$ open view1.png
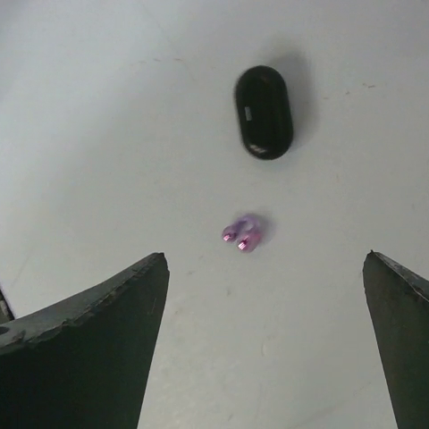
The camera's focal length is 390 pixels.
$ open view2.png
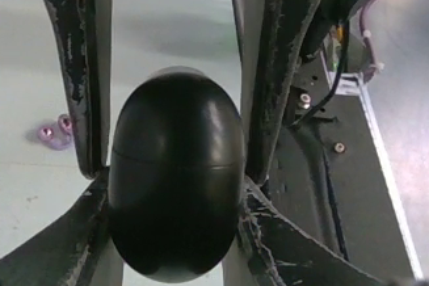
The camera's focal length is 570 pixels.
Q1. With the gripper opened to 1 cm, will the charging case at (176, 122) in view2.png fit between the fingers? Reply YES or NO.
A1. NO.

